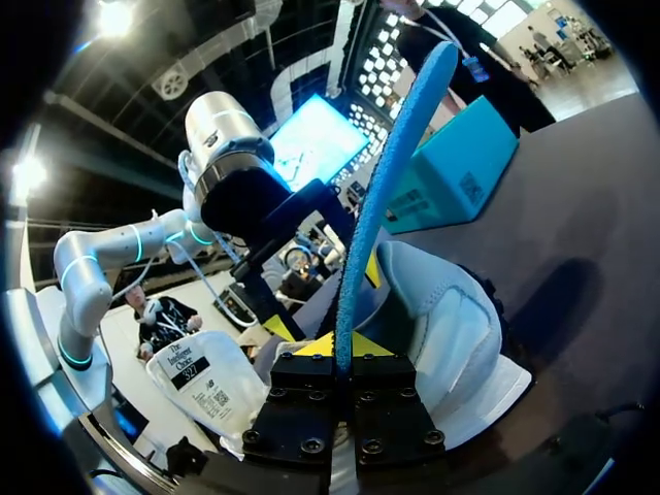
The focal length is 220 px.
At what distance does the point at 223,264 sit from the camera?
5.207m

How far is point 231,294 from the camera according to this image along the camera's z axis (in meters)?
4.456

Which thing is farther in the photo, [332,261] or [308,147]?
[332,261]

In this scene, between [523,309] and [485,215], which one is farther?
[485,215]

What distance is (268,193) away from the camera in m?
0.170

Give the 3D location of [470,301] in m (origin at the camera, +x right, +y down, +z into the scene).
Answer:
(0.065, 0.025, 0.097)

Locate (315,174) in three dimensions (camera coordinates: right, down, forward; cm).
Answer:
(-23.4, -63.0, 164.5)

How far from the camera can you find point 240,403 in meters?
0.111

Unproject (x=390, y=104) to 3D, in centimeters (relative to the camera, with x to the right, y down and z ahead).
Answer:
(134.1, -436.1, 517.5)

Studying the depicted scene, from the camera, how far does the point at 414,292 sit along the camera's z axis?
0.346 feet

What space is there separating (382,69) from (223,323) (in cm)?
764.3

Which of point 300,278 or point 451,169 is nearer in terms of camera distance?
point 451,169

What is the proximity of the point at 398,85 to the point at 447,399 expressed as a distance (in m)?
6.340

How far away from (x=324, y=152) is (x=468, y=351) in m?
1.713

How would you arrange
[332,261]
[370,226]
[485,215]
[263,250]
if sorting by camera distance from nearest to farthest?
[370,226], [263,250], [485,215], [332,261]

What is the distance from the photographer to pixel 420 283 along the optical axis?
10.6 centimetres

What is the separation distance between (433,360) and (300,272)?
10.110ft

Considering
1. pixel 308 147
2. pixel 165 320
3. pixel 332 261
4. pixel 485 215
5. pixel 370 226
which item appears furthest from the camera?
pixel 332 261

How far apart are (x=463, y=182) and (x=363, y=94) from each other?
22.595 ft

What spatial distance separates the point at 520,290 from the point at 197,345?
0.867ft

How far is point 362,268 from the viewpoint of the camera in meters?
0.075

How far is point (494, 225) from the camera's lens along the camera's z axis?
0.804 feet

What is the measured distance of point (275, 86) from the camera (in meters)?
4.052
